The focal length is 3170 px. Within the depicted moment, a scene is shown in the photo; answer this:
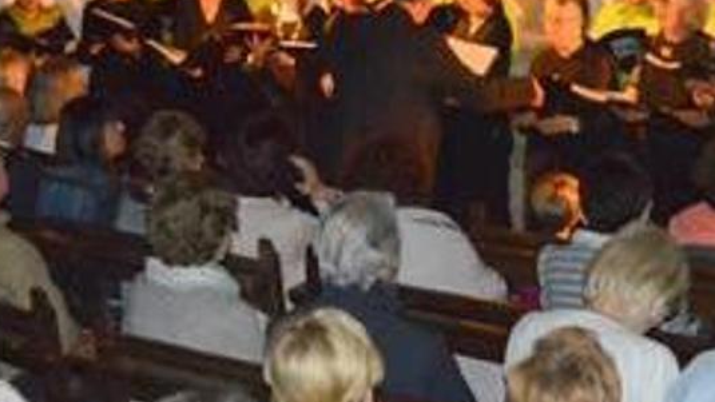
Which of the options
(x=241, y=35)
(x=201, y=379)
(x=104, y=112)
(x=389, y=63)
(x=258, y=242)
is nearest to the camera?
(x=201, y=379)

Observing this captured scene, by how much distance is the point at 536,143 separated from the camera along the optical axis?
16.1 metres

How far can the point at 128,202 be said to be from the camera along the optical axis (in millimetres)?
10733

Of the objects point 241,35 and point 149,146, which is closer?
point 149,146

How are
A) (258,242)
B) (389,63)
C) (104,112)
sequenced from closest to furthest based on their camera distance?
(258,242) < (104,112) < (389,63)

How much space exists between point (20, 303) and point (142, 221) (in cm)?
204

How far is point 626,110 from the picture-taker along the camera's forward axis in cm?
1536

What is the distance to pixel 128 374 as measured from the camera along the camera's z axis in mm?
7158

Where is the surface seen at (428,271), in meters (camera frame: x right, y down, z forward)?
(0.21, 0.21, 9.46)

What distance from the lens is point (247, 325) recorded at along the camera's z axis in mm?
8090

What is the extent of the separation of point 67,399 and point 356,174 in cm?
247

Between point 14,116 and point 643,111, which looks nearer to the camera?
point 14,116

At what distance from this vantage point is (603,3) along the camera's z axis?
19.0 metres

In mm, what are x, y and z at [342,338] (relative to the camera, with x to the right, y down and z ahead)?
(-26, 243, 5606)

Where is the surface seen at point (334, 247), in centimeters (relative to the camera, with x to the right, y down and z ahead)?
(-5, 11, 762)

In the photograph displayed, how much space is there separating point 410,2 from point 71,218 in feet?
14.2

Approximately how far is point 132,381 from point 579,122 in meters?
8.59

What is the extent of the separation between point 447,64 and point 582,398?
9.30 meters

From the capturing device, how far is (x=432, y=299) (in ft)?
28.1

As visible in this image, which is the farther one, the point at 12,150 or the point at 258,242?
the point at 12,150

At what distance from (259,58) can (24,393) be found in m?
9.00

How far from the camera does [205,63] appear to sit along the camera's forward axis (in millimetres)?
17412

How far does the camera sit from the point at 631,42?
15993 millimetres
